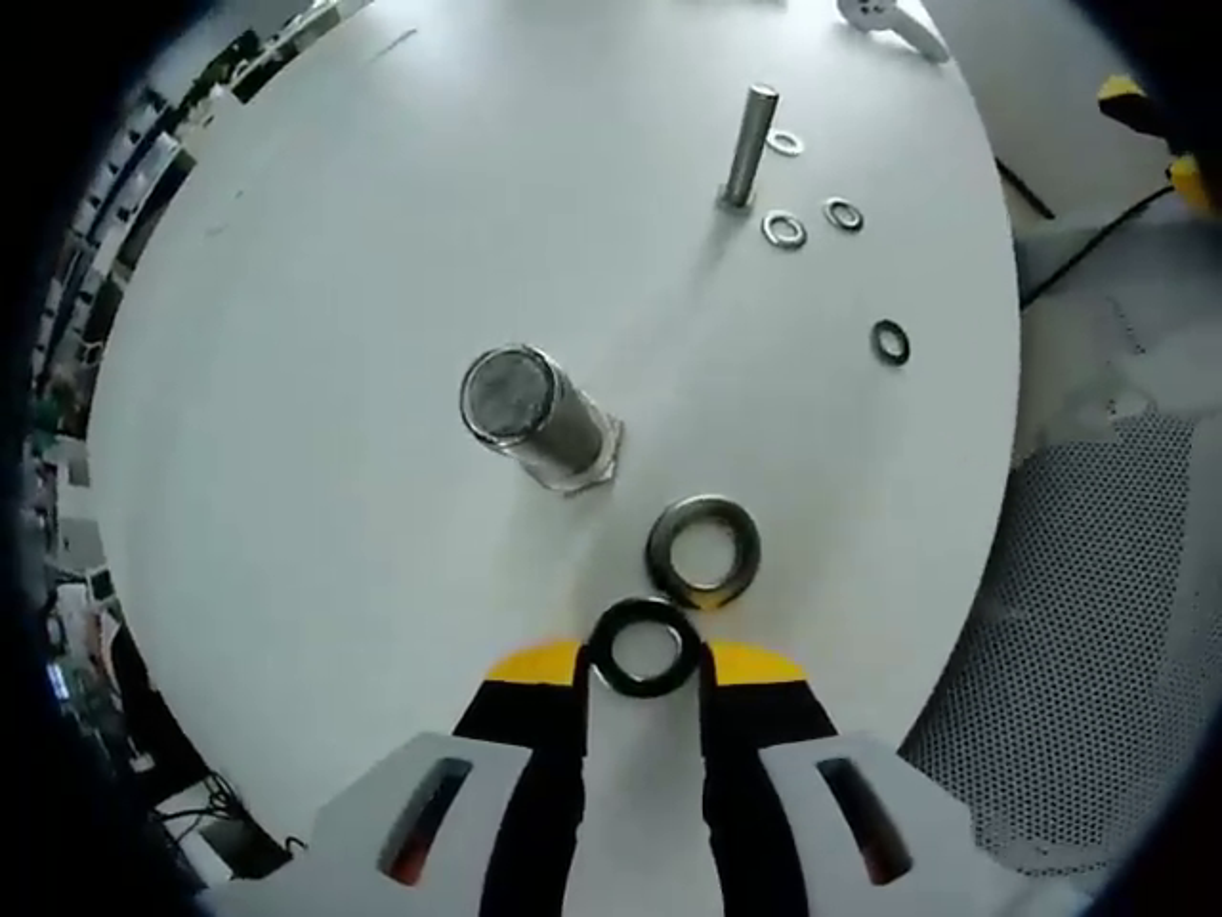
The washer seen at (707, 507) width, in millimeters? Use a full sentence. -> Side to side, the width of the washer seen at (707, 507) is about 36mm.
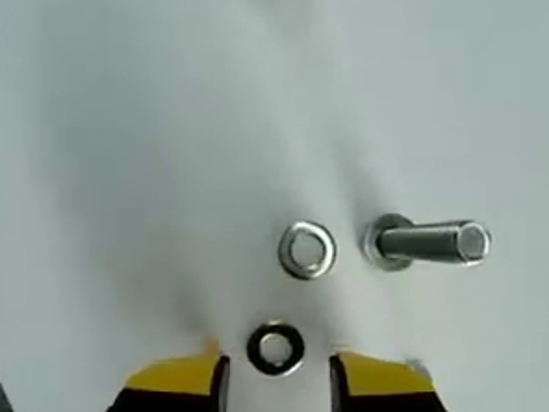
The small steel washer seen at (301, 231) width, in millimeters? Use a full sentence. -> Side to side, the width of the small steel washer seen at (301, 231) is about 19mm.
